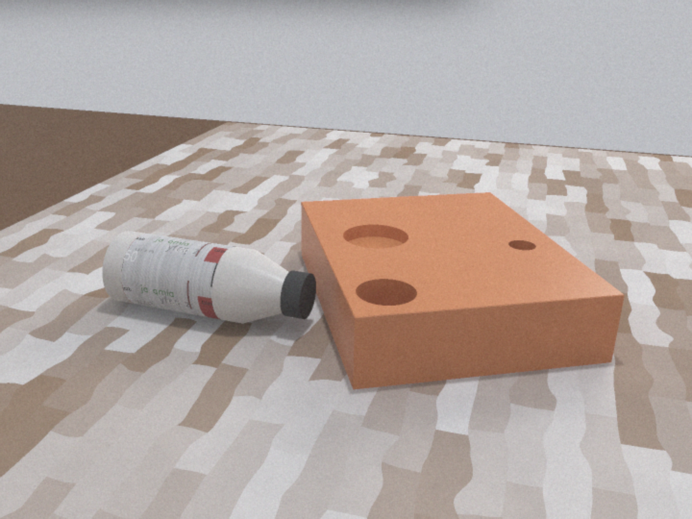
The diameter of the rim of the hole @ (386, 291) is 3.6 centimetres.
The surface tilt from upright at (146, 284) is 5 degrees.
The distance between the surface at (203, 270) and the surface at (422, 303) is 14.4 centimetres.
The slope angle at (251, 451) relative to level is 0 degrees.
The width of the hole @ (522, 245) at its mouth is 1.9 centimetres.
